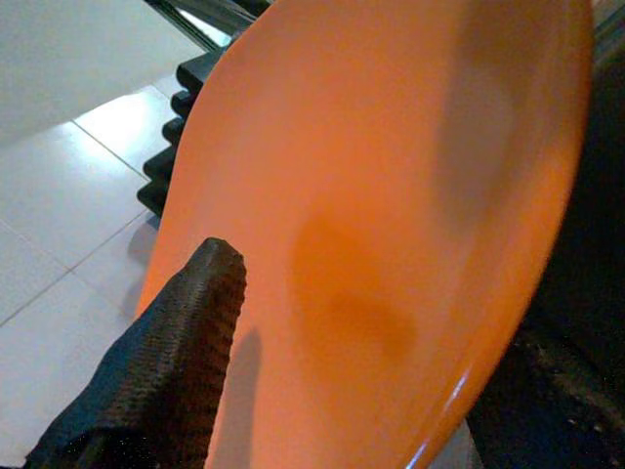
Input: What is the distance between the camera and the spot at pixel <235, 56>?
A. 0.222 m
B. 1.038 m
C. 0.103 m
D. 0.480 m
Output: A.
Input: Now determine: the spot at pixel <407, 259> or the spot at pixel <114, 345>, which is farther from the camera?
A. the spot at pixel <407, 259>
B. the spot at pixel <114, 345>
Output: A.
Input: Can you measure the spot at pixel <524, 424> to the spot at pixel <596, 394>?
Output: 0.013 m
